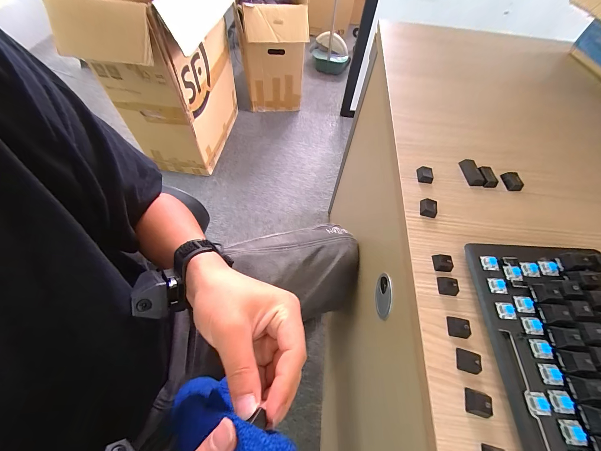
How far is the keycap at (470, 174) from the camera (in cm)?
34.8
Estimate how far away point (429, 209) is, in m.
0.306
